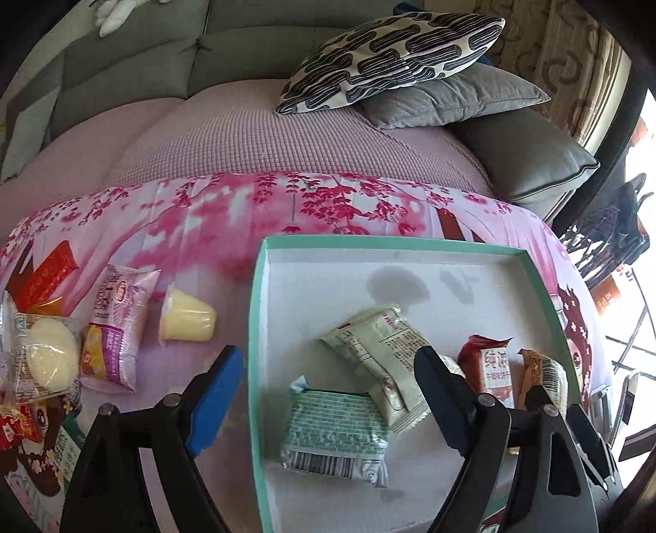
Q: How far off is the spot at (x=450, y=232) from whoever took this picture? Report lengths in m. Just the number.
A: 0.259
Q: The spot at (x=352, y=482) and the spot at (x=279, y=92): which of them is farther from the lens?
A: spot at (x=279, y=92)
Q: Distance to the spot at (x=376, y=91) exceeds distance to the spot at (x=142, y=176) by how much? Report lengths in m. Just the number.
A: 0.066
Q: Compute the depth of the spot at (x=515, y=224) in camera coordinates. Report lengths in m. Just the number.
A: 0.300
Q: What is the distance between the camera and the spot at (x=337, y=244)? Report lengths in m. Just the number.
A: 0.202
